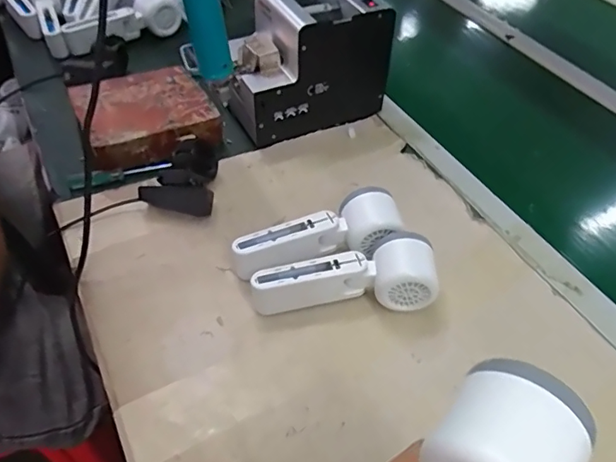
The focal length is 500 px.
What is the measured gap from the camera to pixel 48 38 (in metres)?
0.698

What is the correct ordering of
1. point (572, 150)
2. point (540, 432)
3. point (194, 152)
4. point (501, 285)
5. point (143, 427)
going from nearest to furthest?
point (540, 432) < point (143, 427) < point (501, 285) < point (194, 152) < point (572, 150)

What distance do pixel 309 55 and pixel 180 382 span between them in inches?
14.29

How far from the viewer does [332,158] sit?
1.999 ft

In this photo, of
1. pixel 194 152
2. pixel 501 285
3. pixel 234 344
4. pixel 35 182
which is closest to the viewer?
pixel 234 344

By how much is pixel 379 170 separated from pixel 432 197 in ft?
0.245

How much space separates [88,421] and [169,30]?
561 mm

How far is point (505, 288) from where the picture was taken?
0.478 m

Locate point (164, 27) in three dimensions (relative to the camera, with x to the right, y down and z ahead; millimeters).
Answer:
(-217, -309, 775)

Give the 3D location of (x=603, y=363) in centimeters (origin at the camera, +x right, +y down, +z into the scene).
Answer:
(26.2, 11.8, 42.9)

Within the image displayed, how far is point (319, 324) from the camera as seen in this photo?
454mm

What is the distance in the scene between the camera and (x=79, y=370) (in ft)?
1.849

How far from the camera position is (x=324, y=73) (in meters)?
0.582

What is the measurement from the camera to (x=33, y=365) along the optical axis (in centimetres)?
55.5

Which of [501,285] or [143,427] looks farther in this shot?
[501,285]

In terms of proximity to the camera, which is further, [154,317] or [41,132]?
[41,132]

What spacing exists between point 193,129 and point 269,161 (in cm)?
9.4

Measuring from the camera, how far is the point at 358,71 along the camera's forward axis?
601 mm

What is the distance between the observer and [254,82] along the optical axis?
574mm

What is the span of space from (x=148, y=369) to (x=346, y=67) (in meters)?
0.393

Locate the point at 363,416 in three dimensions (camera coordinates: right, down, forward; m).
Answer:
(0.044, 0.148, 0.394)

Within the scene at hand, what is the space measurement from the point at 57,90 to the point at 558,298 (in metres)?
0.625

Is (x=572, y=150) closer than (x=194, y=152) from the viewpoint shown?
No
